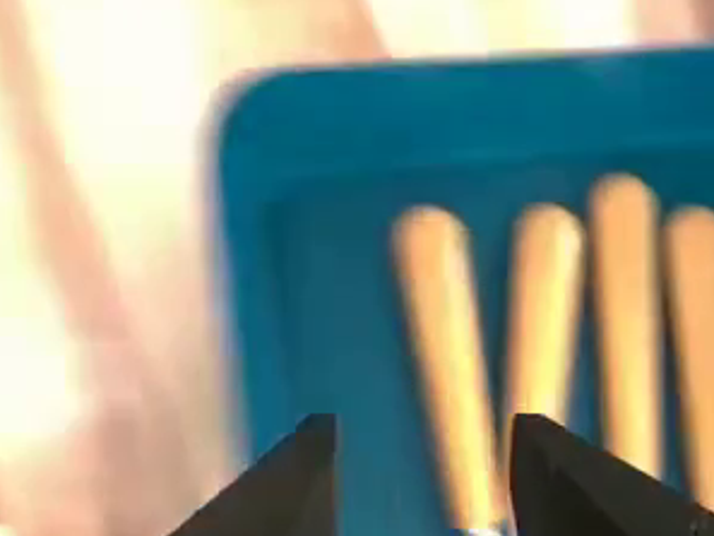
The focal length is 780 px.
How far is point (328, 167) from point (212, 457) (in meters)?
0.094

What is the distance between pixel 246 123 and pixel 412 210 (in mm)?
72

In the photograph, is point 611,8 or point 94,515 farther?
point 611,8

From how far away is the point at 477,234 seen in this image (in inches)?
9.74

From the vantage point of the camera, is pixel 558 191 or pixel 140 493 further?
pixel 558 191

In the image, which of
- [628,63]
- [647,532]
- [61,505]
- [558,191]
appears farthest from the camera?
[558,191]

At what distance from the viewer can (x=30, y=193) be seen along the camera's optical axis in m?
0.235

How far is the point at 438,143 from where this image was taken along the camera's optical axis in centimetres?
22.9

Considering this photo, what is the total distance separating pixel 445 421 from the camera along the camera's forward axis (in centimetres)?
23.3

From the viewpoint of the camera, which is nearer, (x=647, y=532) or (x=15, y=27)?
(x=647, y=532)

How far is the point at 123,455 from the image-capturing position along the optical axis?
0.757 ft

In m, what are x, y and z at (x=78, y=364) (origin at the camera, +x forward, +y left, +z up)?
(0.232, 0.083, -0.029)

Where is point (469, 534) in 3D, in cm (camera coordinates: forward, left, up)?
(23.2, -3.4, -8.1)

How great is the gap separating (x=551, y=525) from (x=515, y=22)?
200 mm

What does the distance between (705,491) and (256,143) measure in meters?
0.174

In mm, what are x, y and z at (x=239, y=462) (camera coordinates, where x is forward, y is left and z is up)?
(232, 35, -59)

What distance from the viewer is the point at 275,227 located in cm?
24.1

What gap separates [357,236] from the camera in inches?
9.59

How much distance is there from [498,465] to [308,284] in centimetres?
8.0

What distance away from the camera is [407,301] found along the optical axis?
0.788ft

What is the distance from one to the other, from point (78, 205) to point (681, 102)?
0.177 meters

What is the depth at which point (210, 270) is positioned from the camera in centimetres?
23.8

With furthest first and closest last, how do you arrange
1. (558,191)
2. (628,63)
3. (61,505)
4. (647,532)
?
(558,191) → (61,505) → (628,63) → (647,532)
